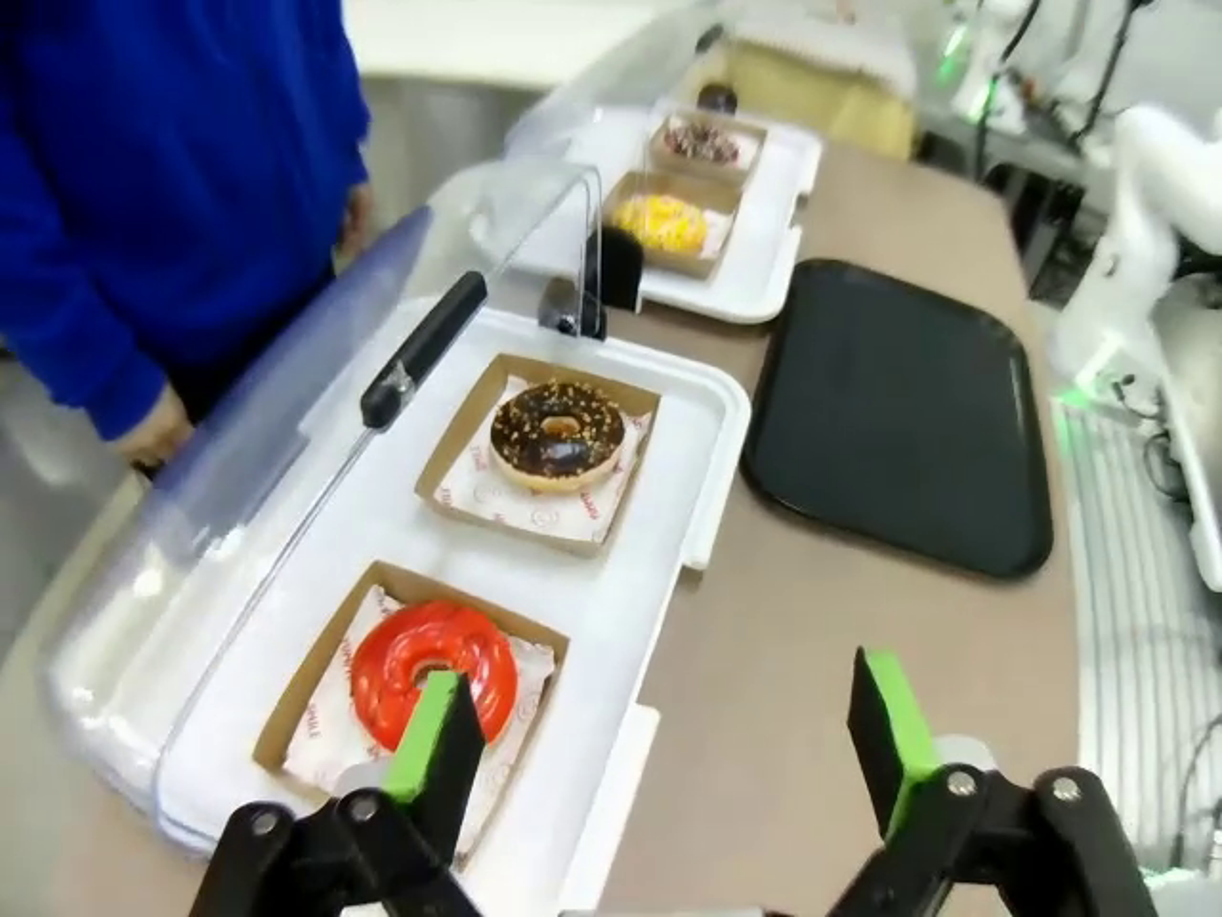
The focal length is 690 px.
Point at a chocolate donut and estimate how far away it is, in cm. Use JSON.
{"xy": [558, 434], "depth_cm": 47.7}
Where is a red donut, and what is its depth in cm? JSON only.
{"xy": [434, 635], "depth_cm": 36.3}
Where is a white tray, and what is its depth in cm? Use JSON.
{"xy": [608, 600], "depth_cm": 42.8}
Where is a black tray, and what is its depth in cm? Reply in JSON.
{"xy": [892, 434], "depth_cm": 54.5}
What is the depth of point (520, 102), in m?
1.158
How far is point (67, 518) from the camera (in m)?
1.362
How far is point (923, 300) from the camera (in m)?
0.669
